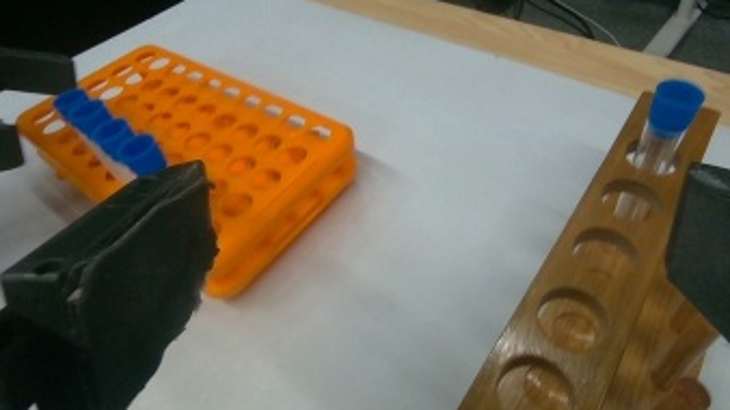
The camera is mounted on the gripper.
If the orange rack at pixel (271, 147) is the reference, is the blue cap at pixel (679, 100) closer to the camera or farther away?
closer
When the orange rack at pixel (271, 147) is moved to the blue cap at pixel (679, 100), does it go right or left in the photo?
right
